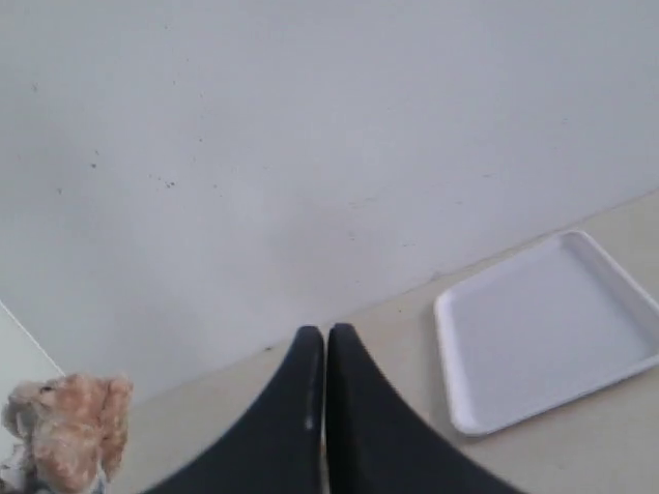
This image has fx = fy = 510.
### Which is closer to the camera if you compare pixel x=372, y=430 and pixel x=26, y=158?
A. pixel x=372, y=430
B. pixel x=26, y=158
A

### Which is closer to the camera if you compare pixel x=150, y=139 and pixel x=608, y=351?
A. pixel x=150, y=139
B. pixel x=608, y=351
B

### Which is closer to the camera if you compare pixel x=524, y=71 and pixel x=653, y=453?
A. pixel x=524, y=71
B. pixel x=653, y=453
B

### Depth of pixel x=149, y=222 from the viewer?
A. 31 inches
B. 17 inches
A

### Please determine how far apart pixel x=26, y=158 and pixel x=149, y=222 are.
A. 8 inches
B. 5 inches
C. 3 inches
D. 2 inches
A

